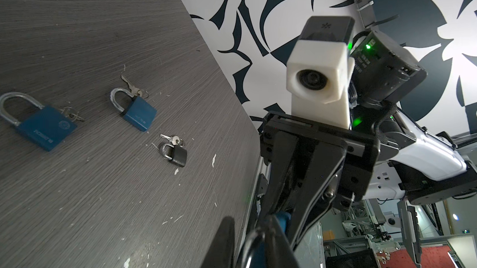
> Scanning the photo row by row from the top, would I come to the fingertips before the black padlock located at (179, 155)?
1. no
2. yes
1
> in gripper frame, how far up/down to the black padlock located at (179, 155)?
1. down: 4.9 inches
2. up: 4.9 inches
1
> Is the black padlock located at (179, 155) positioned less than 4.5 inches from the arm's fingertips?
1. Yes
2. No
2
